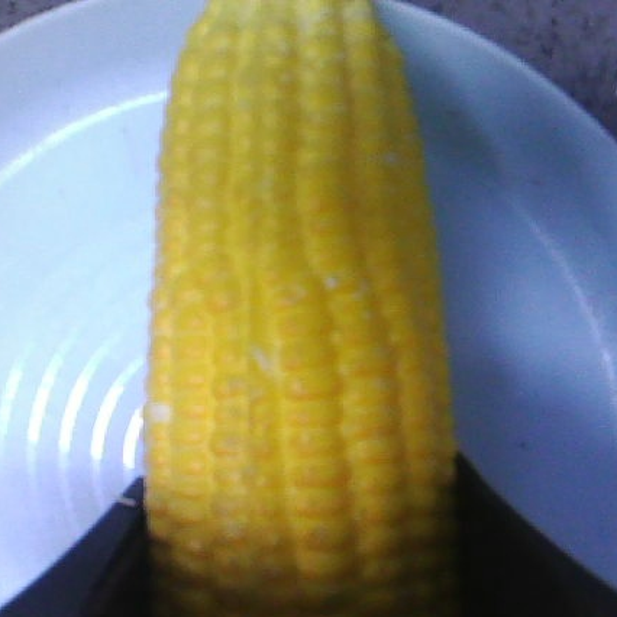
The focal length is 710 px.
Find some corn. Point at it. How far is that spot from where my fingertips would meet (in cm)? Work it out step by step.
Where the fingertips would meet: at (310, 526), depth ≈ 11.7 cm
Corn: at (301, 442), depth ≈ 8.8 cm
Ahead = object depth - fingertip depth = 8.8 - 11.7 = -2.9 cm
Right of the fingertips ≈ -0.2 cm
Down from the fingertips ≈ -1.8 cm
Total distance = √(ahead² + right² + down²) = √((-2.9)² + (-0.2)² + (-1.8)²) = 3.4 cm
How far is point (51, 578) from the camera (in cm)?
7.8
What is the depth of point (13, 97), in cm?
13.8
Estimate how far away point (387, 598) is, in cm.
7.7
